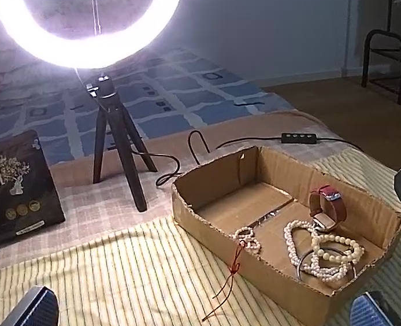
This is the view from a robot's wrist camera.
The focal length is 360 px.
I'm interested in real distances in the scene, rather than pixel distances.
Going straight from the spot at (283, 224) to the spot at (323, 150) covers 10 inches.
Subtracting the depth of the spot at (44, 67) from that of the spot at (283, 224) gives -26 inches.
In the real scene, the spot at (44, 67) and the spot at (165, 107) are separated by 20 inches, point to point.
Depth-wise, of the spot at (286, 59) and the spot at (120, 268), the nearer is the spot at (120, 268).
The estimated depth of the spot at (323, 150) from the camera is 26 inches.
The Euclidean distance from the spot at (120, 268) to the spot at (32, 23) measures 13 inches.
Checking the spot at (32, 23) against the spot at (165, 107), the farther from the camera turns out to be the spot at (165, 107).
